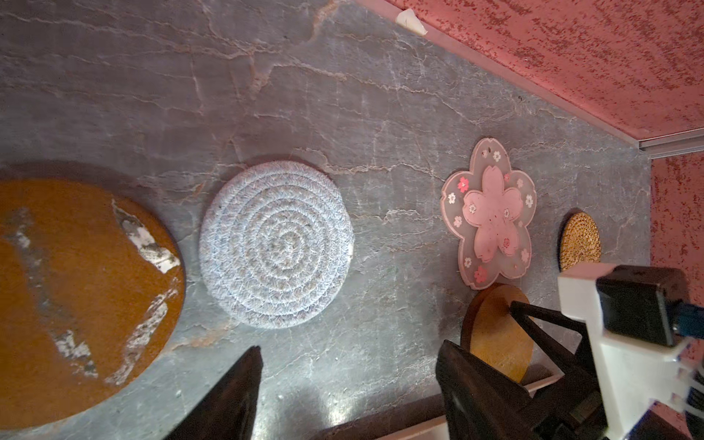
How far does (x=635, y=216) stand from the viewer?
0.448 meters

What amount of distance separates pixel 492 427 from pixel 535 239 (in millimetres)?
324

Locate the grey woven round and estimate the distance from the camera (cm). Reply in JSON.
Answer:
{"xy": [277, 243], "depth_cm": 17.1}

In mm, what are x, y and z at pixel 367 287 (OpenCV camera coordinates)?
(15, 54, 206)

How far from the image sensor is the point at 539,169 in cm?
32.1

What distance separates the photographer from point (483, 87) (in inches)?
10.89

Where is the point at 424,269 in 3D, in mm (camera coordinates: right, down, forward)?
(71, 45, 233)

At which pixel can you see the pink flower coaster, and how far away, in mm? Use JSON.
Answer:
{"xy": [489, 220], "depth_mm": 272}

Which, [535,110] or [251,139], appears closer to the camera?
[251,139]

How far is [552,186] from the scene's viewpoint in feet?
1.093

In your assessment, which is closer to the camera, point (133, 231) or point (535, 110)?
point (133, 231)

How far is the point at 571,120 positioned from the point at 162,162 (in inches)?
19.52

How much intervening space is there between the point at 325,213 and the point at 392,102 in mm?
116

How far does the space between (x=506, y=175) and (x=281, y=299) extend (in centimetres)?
27.7

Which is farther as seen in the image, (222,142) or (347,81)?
(347,81)

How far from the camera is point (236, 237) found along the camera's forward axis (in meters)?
0.160

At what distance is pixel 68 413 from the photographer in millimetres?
120

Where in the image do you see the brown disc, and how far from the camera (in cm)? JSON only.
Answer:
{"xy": [495, 335], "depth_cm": 25.8}

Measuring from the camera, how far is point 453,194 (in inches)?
9.78

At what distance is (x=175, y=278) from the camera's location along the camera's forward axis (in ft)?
0.458
